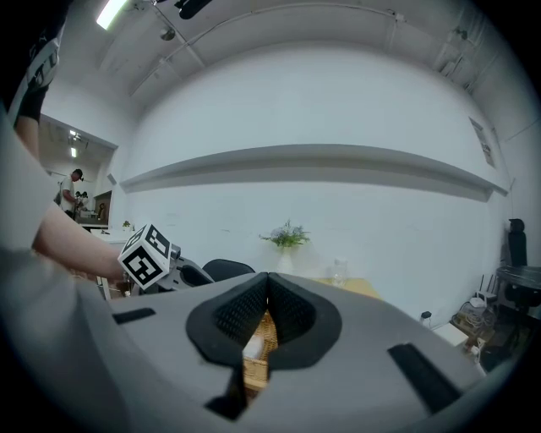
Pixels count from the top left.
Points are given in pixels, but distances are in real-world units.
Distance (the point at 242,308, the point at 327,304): 0.05 m
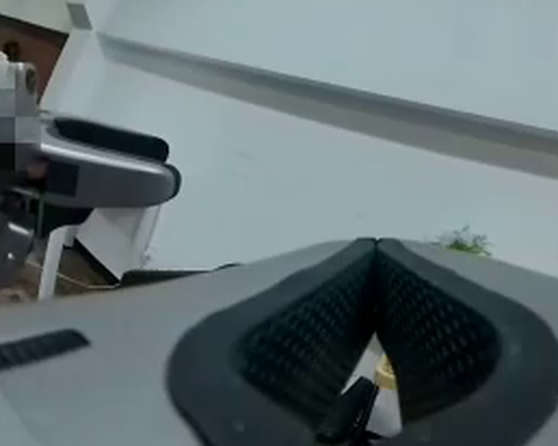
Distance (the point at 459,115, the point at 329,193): 0.66 m
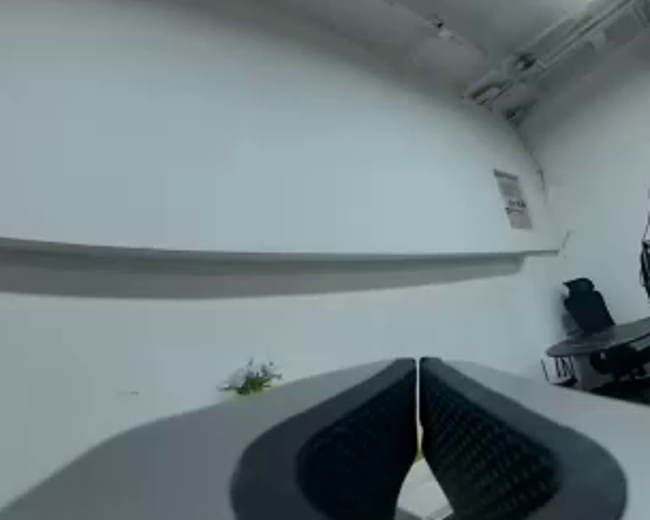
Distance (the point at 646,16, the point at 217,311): 4.16 m
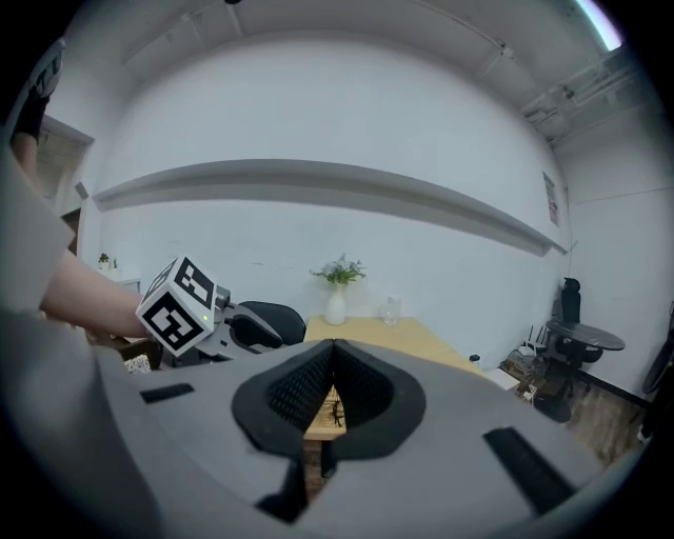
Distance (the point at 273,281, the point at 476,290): 1.36 m
